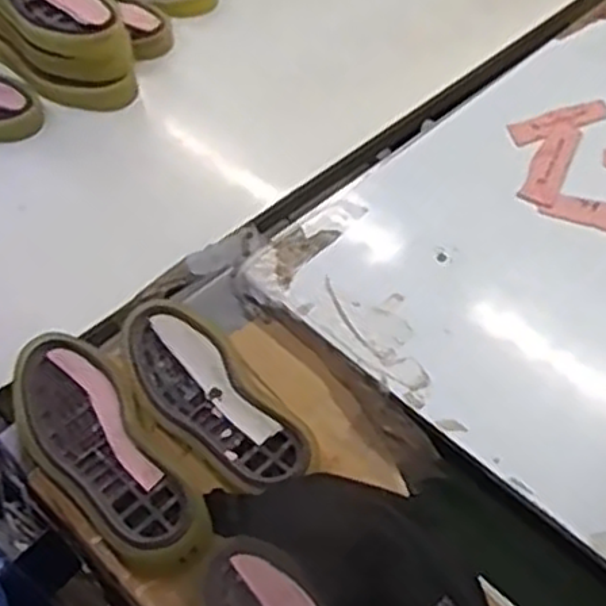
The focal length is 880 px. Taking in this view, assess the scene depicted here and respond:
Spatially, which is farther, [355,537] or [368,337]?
[368,337]

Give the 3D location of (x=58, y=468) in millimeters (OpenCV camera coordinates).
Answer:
(-233, 158, 821)

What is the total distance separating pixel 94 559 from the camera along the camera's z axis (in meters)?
0.78

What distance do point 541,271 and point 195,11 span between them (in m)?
0.69

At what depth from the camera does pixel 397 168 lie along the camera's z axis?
3.447ft

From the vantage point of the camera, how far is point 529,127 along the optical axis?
1.08 metres

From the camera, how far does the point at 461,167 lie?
1.04 m

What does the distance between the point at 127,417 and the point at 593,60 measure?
0.74m

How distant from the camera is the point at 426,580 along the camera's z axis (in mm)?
682

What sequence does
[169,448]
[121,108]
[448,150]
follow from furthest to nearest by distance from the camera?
[121,108], [448,150], [169,448]

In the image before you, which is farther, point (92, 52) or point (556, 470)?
point (92, 52)

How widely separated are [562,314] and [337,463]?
274 mm

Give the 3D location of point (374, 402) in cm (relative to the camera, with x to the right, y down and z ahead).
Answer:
(7.0, 9.8, 86.0)

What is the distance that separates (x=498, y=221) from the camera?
98.6 centimetres

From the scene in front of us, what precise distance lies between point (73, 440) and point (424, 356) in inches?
13.90

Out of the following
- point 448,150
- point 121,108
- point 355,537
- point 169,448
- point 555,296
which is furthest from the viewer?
point 121,108

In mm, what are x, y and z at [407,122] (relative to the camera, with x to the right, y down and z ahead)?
(138, -236, 1191)

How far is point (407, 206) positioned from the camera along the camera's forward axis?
100.4 centimetres

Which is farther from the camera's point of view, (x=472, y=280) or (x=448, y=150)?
(x=448, y=150)

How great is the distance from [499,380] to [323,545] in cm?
24.4

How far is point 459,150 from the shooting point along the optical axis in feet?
3.46

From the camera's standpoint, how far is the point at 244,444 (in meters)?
0.81

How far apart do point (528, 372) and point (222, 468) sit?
12.16 inches
